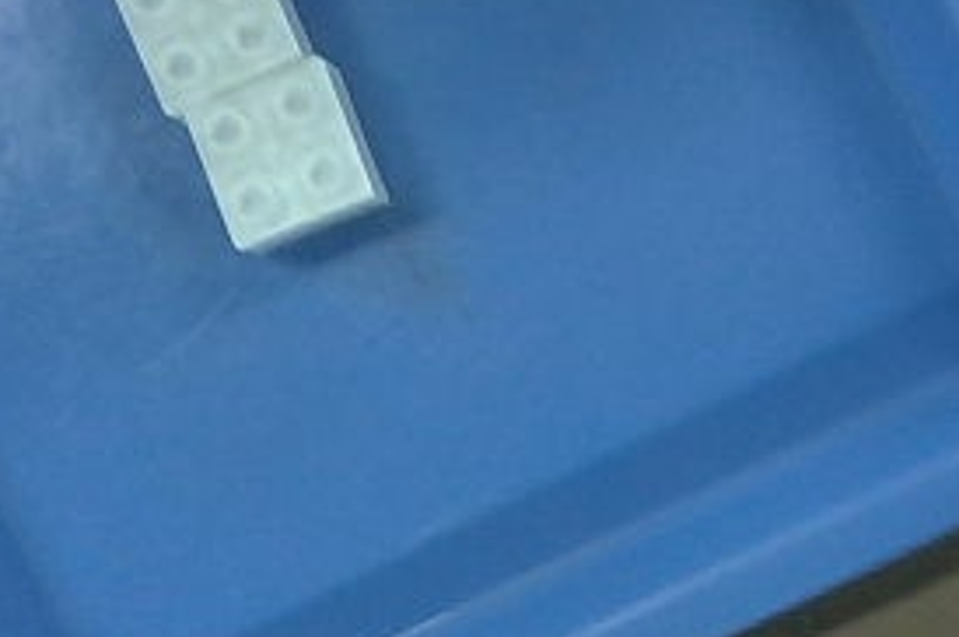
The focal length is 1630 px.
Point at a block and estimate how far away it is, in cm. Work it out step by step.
Pixel: (281, 138)
Edge pixels: (256, 78), (313, 229)
Apparent span = √((313 - 256)² + (229 - 78)²) = 161 px
True span ≈ 3.4 cm
Depth = focal length · true span / apparent span = 1630 · 3.4 / 161 = 34.4 cm
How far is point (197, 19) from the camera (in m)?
0.343
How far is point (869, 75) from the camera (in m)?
0.350
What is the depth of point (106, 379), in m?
0.366
